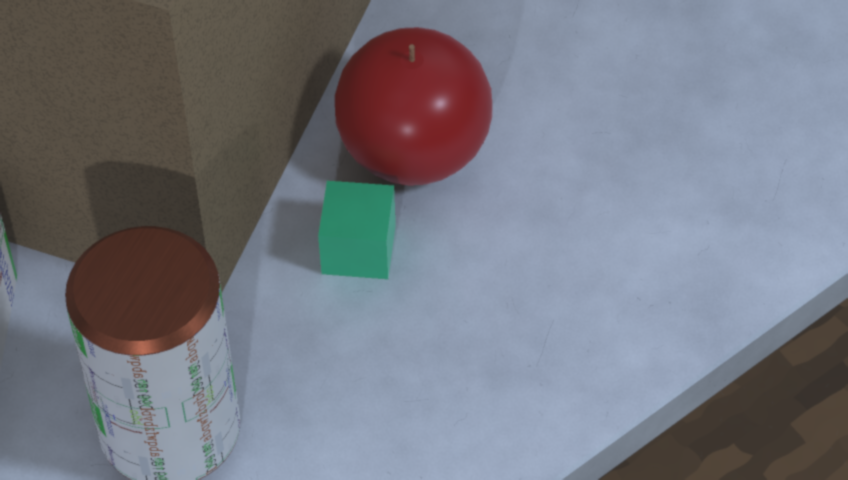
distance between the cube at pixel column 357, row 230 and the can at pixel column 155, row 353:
16.8 centimetres
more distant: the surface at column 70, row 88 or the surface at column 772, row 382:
the surface at column 772, row 382
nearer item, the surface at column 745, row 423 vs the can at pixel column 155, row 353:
the can at pixel column 155, row 353
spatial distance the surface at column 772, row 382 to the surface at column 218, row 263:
92.6 centimetres
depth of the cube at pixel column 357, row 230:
115.5 centimetres
